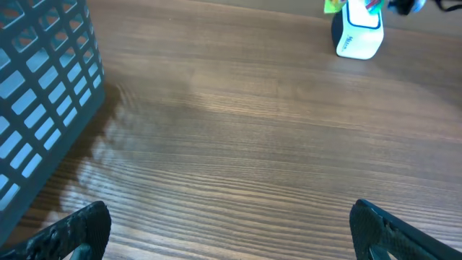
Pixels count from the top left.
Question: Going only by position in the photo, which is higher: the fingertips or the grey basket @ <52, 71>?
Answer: the grey basket @ <52, 71>

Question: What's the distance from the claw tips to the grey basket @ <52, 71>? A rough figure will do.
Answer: 0.27 meters

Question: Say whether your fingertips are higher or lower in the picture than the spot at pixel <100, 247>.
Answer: higher

